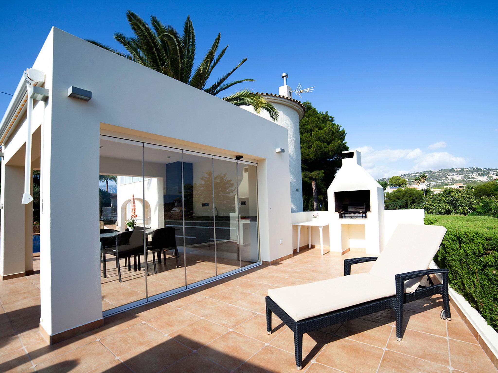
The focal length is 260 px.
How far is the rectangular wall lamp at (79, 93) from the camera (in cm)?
349.0
